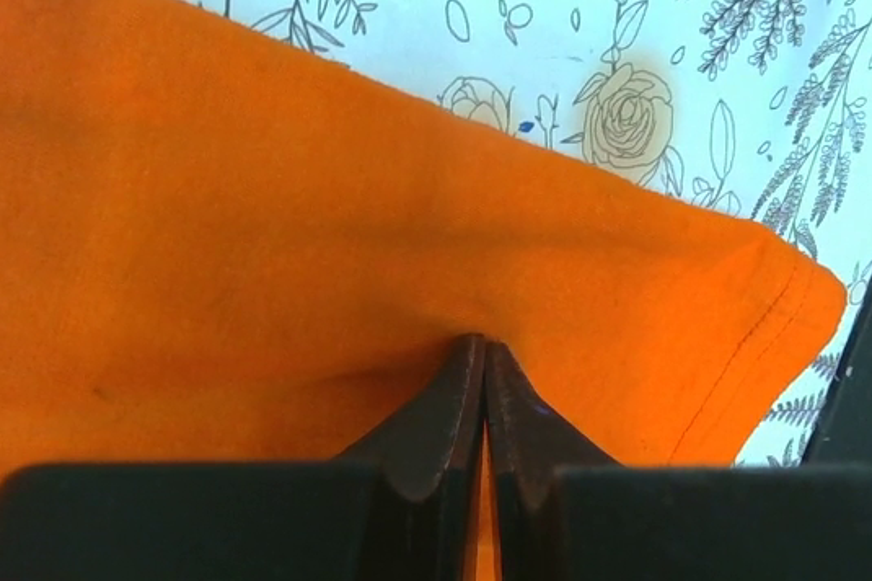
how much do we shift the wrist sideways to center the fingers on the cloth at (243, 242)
4.4 centimeters left

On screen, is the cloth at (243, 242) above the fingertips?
yes

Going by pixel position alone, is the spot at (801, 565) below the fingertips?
yes

